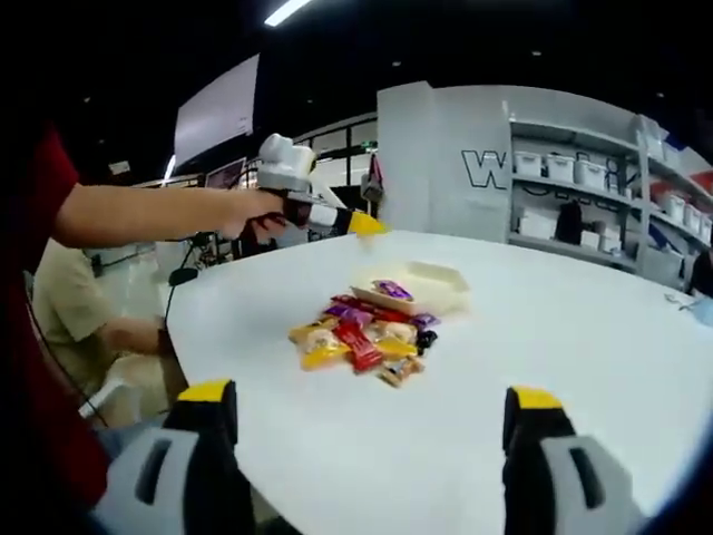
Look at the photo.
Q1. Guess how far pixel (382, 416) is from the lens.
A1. approx. 17.2 cm

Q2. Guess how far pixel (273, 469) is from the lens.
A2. approx. 11.4 cm

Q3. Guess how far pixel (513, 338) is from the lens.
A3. approx. 26.8 cm

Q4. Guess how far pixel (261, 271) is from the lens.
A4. approx. 57.6 cm

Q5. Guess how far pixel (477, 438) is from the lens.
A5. approx. 13.8 cm

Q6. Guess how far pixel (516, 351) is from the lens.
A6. approx. 24.0 cm

